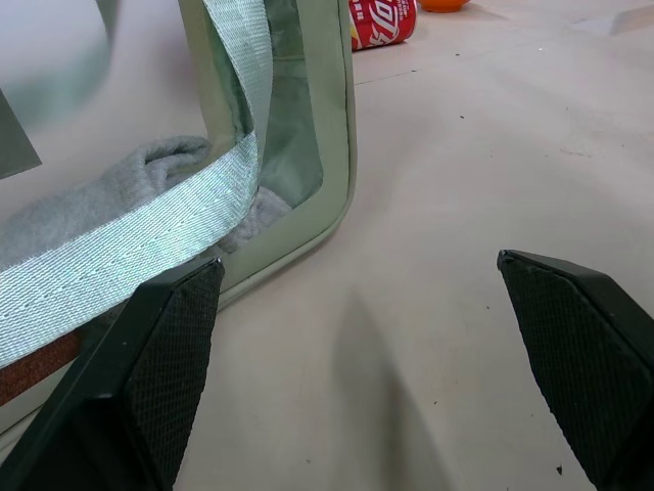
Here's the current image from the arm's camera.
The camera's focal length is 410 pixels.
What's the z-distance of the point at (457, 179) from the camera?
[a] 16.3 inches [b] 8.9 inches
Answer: [b]
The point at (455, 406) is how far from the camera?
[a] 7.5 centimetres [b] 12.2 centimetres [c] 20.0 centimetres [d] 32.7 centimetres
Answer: [b]
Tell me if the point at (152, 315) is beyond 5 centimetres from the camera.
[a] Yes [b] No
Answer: [a]
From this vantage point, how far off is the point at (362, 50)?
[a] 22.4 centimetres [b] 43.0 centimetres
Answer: [b]
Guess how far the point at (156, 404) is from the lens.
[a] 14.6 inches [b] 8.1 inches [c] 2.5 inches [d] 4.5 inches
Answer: [c]
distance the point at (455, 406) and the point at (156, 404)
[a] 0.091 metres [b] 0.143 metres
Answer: [a]
